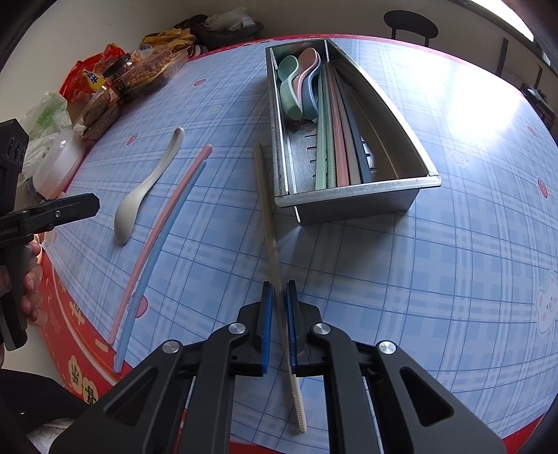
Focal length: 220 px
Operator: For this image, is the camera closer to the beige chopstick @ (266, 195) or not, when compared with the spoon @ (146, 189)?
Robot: yep
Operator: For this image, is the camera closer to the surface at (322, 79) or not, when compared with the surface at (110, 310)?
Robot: nope
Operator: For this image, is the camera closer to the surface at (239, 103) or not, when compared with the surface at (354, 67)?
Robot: nope
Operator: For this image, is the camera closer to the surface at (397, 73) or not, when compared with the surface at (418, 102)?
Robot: nope
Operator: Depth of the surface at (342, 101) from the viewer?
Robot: ~188 mm
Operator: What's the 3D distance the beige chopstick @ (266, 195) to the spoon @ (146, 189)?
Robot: ~138 mm
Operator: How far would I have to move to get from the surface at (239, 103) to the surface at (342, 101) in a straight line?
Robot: ~130 mm
